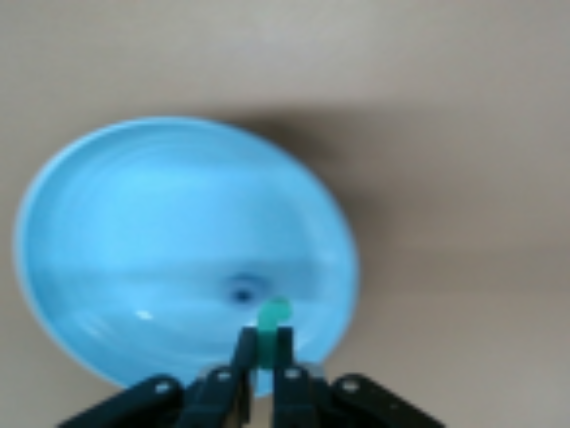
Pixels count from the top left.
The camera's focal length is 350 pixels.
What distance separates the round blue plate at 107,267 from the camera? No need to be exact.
219 mm.
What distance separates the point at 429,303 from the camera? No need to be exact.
239 mm.
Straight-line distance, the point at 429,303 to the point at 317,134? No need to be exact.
142 mm.
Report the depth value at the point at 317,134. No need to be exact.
196 mm.
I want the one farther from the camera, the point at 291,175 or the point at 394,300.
The point at 394,300.
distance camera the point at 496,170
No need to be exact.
204 mm.
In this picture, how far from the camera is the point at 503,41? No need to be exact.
178 mm.
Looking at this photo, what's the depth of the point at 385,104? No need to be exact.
190 mm.
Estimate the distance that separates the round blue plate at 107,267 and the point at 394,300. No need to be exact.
192 mm.
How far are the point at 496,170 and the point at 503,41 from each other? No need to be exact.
70 mm.
